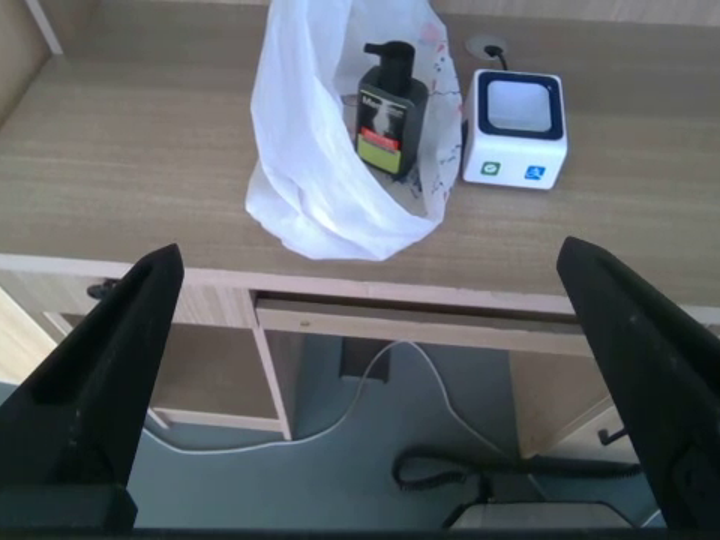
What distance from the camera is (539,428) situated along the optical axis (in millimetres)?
961

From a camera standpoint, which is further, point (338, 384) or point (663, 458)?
point (338, 384)

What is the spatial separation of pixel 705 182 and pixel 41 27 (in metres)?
0.791

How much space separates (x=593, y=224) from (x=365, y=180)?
27.4 centimetres

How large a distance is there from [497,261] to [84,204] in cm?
40.8

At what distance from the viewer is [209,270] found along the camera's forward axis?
17.42 inches

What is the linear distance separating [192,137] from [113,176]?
9.7 centimetres

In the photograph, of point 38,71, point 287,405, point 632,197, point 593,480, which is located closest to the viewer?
point 632,197

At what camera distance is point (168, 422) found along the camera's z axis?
1023 millimetres

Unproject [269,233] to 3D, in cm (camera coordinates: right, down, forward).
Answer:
(-8.8, -3.5, 47.1)

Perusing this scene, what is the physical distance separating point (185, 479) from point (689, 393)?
3.506 ft

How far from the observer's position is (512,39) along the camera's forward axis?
691mm

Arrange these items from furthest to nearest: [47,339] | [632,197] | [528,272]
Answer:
[47,339] → [632,197] → [528,272]

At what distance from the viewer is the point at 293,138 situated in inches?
15.83

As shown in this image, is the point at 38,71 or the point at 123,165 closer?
the point at 123,165

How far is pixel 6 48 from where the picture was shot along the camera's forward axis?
0.555 m

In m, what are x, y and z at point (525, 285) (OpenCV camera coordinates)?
(0.149, 0.015, 0.460)

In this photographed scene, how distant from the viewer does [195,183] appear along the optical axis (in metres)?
0.502

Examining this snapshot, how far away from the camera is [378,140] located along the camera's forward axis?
496mm

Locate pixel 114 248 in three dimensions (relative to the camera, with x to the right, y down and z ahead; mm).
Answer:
(-231, -20, 448)

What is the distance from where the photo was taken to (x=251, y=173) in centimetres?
51.7

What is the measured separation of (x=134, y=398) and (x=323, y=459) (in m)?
0.997
